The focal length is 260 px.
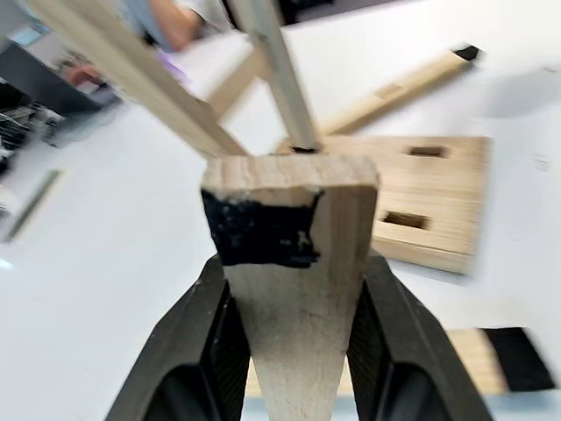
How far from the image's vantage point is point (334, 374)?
0.082 metres

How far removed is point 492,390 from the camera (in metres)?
0.157

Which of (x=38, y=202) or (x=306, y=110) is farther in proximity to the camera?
(x=38, y=202)

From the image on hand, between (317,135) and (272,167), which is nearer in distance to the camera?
(272,167)

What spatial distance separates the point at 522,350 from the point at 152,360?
20.9 centimetres

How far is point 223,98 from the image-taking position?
21.5 centimetres

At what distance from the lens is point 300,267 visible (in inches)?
2.17

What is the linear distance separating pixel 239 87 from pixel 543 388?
295mm

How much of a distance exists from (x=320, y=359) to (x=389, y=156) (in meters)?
0.250

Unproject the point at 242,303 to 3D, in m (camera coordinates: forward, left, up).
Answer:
(0.062, 0.011, -0.018)

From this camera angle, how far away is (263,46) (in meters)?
0.252

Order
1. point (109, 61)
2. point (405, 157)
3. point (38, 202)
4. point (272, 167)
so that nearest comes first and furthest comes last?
point (272, 167) < point (109, 61) < point (405, 157) < point (38, 202)

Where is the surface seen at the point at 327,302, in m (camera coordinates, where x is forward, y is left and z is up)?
(0.061, -0.009, -0.017)

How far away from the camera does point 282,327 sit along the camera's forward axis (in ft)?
0.217

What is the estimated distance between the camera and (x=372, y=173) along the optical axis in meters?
0.049

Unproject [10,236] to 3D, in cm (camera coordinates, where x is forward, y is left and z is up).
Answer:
(52.9, 55.7, -1.9)

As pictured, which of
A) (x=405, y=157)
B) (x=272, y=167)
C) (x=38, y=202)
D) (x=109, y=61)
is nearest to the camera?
(x=272, y=167)

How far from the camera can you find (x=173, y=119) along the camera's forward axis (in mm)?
201

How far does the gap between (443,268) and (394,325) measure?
185 mm

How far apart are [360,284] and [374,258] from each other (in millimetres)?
14

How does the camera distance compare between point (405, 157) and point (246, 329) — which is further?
point (405, 157)

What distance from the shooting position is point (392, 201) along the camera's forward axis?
24.2 centimetres
